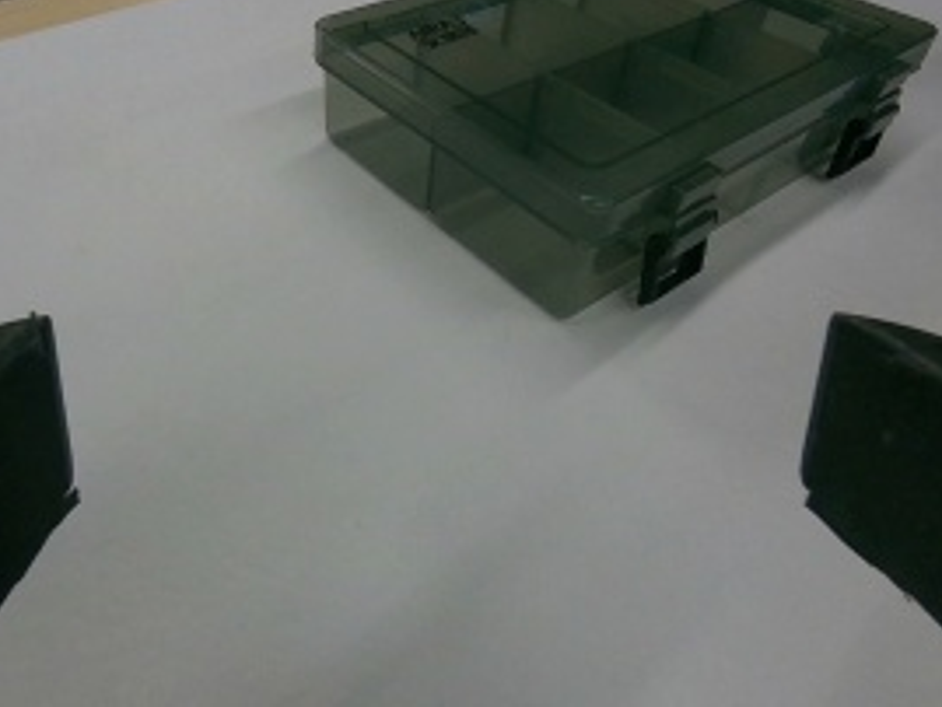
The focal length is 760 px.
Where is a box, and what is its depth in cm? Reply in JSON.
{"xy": [593, 138], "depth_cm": 22.3}
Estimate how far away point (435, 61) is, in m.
0.260
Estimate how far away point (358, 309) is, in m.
0.232
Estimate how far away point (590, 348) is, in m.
0.224
